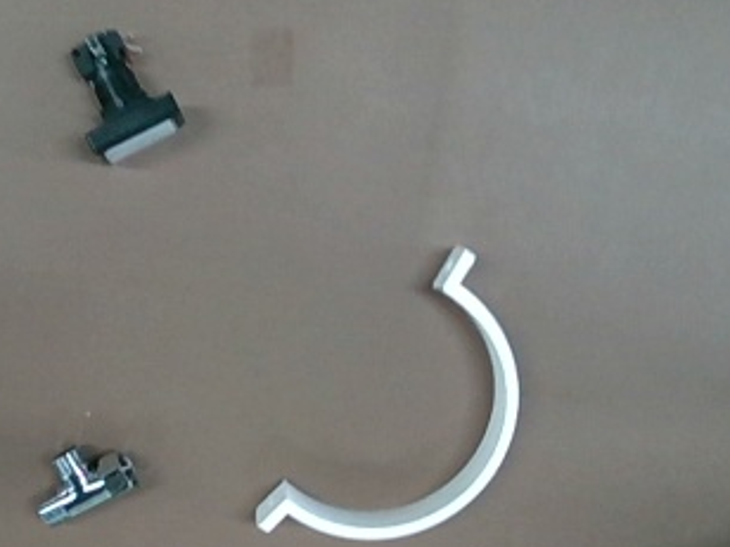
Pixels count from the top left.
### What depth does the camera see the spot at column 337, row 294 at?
525 mm.

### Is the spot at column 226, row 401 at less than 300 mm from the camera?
Nope.

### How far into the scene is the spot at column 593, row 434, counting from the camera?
558 mm.

